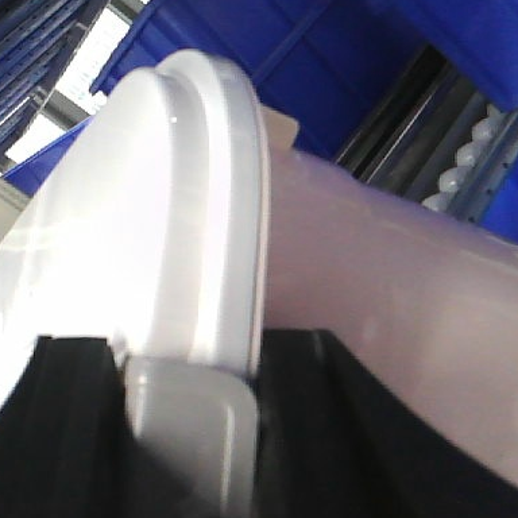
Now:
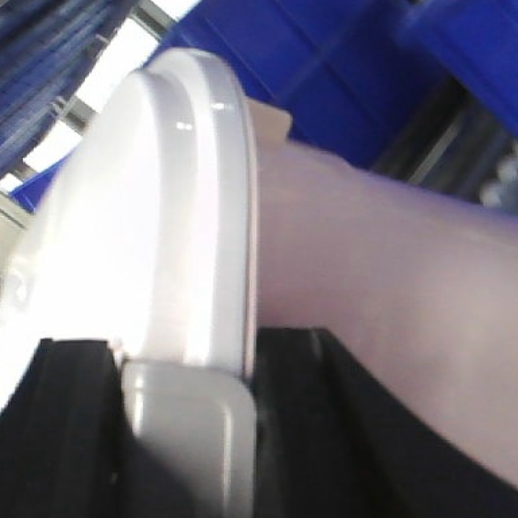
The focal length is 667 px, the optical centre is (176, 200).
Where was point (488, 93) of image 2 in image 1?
[465, 60]
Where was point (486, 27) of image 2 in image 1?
out of view
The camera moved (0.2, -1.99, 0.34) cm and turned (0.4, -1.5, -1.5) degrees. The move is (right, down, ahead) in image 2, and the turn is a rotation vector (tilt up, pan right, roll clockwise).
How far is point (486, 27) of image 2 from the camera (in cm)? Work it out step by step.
In image 1: out of view, so can't triangulate
Depth by eye ≈ 50.9 cm
